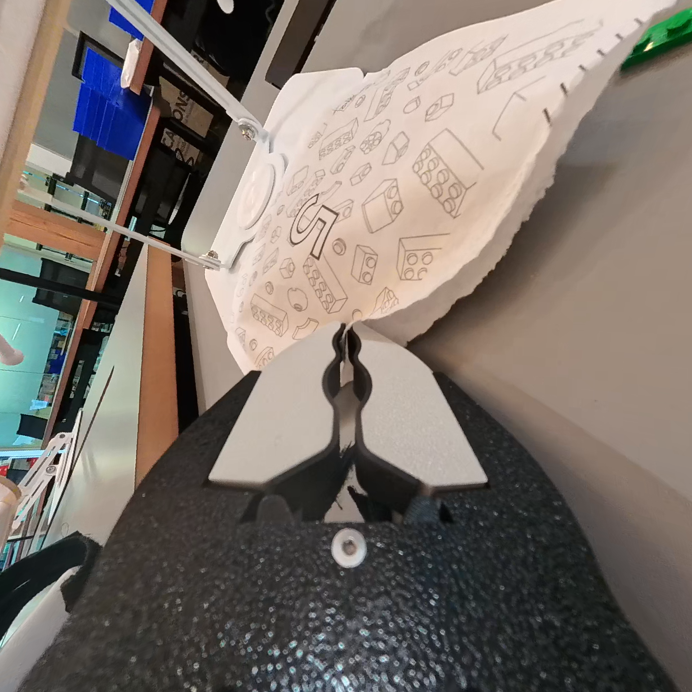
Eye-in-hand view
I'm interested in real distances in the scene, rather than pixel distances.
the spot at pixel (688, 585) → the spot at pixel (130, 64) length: 1849 mm
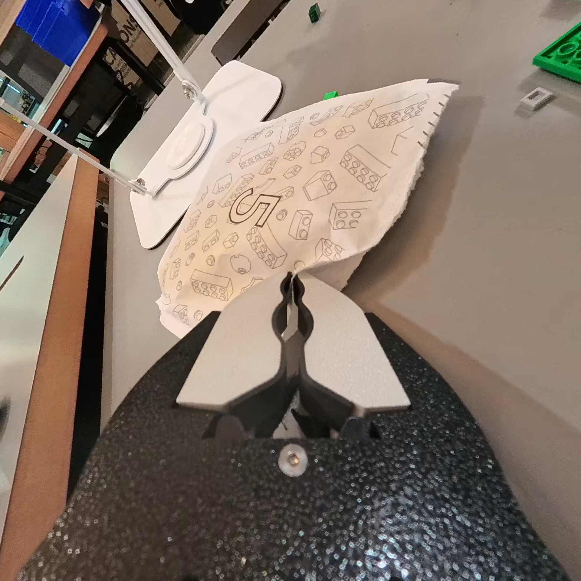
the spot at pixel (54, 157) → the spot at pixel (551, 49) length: 1979 mm
